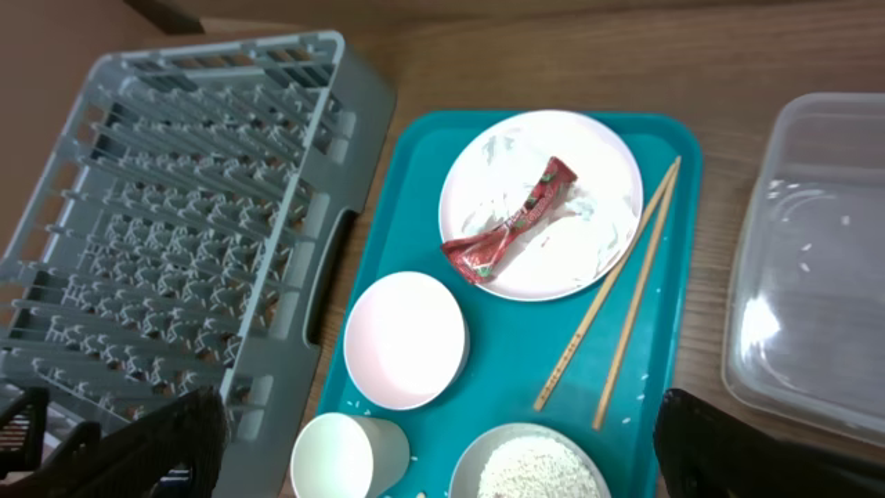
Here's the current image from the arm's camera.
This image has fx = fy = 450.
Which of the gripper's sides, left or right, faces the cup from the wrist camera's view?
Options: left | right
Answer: left
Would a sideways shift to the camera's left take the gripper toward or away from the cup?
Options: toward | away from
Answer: toward
